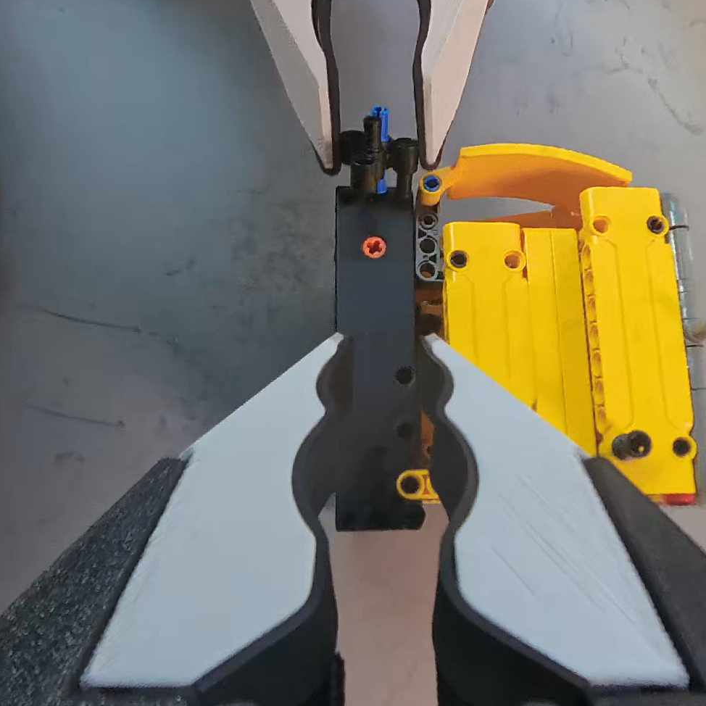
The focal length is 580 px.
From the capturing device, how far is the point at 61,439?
223mm

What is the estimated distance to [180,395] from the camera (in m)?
0.232

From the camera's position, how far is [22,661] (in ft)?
0.213

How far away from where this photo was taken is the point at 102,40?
26.6 cm

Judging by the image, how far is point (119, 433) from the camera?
0.226 m

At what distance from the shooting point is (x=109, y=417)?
22.7 centimetres

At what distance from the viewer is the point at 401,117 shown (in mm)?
277

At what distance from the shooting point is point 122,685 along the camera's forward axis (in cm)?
6.2
